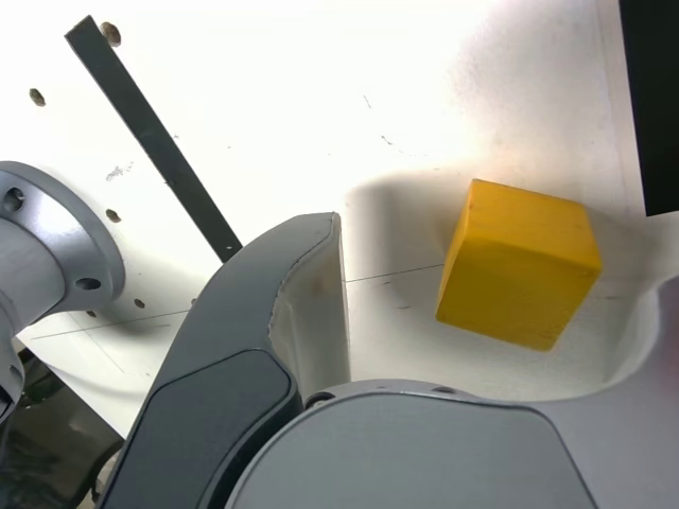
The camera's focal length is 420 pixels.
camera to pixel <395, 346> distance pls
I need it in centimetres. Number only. 22.2
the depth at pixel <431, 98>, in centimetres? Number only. 14.4
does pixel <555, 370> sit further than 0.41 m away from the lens no
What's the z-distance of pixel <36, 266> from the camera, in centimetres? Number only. 22.8
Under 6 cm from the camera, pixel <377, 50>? no
